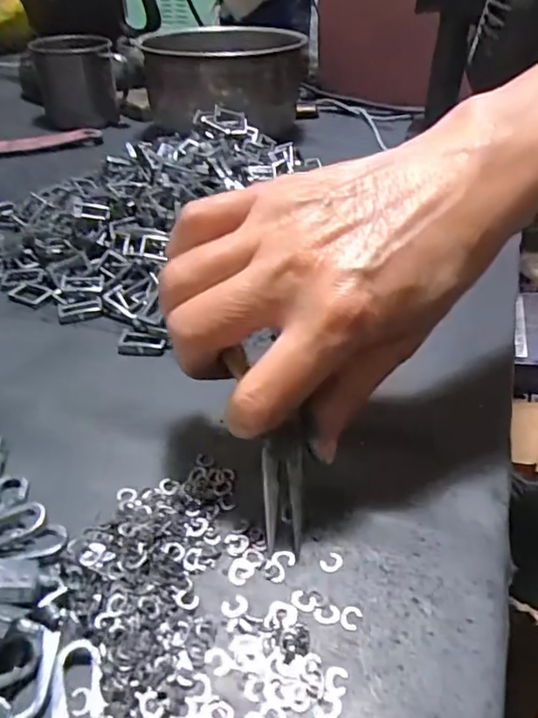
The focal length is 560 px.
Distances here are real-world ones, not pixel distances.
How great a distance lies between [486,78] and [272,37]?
0.237m

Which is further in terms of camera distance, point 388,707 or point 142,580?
point 142,580

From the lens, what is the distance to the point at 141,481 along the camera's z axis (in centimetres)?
23.4

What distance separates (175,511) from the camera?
21.9 cm

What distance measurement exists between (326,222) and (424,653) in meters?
0.148

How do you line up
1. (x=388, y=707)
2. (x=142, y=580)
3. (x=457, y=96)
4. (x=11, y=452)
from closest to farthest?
1. (x=388, y=707)
2. (x=142, y=580)
3. (x=11, y=452)
4. (x=457, y=96)

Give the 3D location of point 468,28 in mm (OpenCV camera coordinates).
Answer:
(176, -292, 495)

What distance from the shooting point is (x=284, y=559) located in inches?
8.21

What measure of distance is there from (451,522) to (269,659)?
90mm

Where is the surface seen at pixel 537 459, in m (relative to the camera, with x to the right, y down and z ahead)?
(0.352, 0.132, 0.734)

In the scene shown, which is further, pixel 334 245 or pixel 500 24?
pixel 500 24

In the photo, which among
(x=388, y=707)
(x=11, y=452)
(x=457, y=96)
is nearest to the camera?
(x=388, y=707)

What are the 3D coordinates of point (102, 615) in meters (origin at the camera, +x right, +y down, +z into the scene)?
(-0.054, 0.084, 0.183)

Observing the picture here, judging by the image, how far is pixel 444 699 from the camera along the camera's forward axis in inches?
6.82

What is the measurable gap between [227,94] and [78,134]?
0.532 ft

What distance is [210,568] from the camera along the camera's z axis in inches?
8.10

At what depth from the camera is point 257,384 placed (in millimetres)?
192

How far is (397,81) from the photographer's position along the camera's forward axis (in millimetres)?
620

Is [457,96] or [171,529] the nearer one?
[171,529]

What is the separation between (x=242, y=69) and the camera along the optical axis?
1.660 ft

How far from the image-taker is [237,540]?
8.45 inches

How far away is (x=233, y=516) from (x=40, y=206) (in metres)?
0.312

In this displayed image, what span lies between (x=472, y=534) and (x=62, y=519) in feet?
0.528
